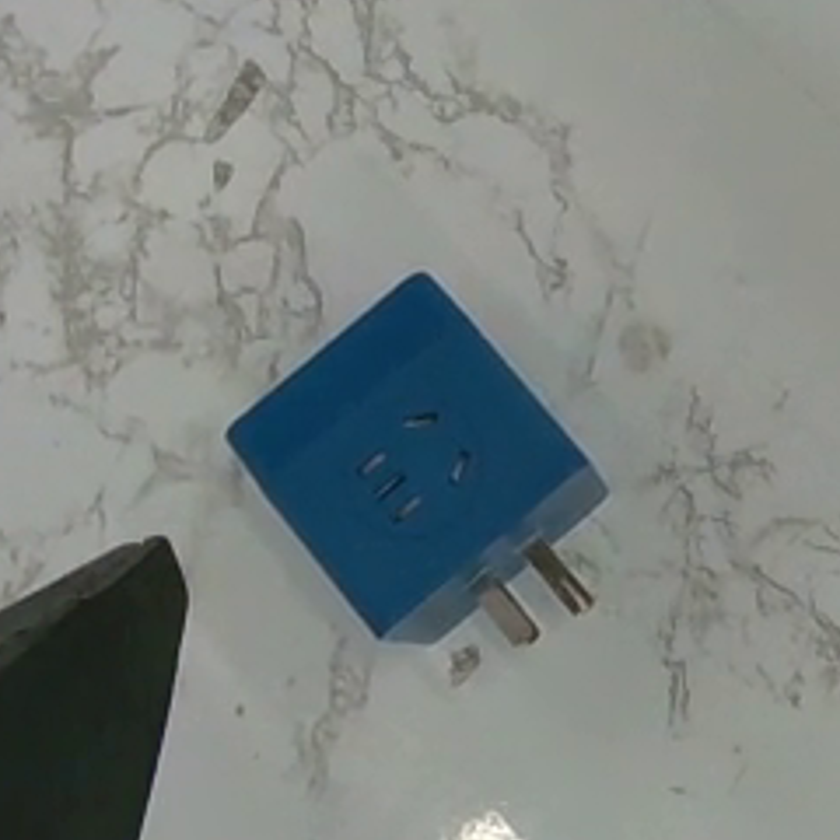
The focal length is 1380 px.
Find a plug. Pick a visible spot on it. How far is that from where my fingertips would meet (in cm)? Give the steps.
Where the fingertips would meet: pixel (568, 572), depth ≈ 14.9 cm
Plug: pixel (428, 481), depth ≈ 29.4 cm
Forward = object depth - fingertip depth = 29.4 - 14.9 = 14.5 cm
Right of the fingertips ≈ -3.1 cm
Down from the fingertips ≈ -0.1 cm
Distance = √(forward² + right² + down²) = √(14.5² + (-3.1)² + (-0.1)²) = 14.8 cm
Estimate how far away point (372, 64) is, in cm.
38.0
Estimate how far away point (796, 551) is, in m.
0.342
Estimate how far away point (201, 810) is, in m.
0.345
